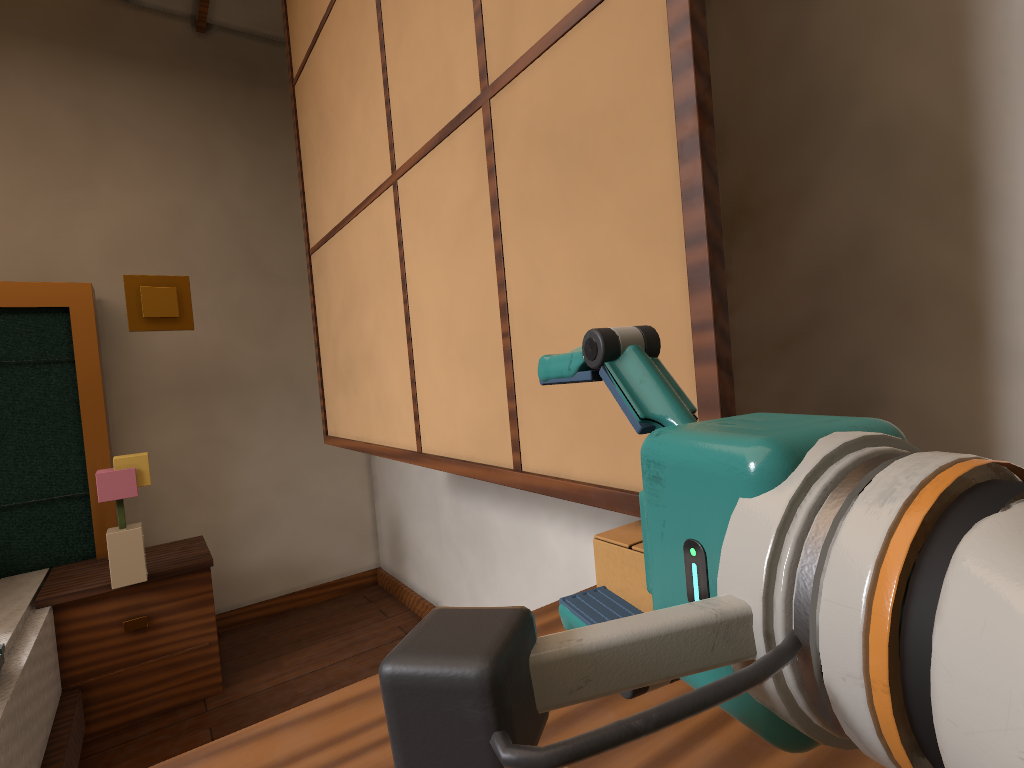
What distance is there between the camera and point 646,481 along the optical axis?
151 mm

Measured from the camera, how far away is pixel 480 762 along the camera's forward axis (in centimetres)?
8.8

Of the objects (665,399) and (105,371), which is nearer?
(665,399)

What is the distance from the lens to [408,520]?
2691mm

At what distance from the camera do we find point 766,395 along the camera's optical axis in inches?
42.87

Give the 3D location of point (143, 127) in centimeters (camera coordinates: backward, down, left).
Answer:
(-250.3, -119.6, 171.8)

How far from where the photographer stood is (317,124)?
66.07 inches

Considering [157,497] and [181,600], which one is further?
[157,497]

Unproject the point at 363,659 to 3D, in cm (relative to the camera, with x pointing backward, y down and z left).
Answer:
(-224.7, 115.3, 62.2)

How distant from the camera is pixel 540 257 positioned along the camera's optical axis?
2.716 feet

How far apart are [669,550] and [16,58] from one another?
3.314 m

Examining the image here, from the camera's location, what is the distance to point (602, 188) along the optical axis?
709 mm

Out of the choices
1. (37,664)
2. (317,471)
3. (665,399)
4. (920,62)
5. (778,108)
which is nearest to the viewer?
(665,399)

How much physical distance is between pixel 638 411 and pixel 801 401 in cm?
99.9

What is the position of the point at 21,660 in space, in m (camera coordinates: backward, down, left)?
(-1.423, 0.733, 1.300)

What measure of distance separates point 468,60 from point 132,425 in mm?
2361

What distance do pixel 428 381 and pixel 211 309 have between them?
197.8 centimetres

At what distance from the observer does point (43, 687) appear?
1.571m

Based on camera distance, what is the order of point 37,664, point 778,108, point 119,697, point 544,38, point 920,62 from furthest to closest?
point 119,697, point 37,664, point 778,108, point 920,62, point 544,38

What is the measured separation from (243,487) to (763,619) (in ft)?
9.792

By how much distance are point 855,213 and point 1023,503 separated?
1.029 m

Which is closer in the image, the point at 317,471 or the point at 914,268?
the point at 914,268

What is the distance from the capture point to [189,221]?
8.523 ft
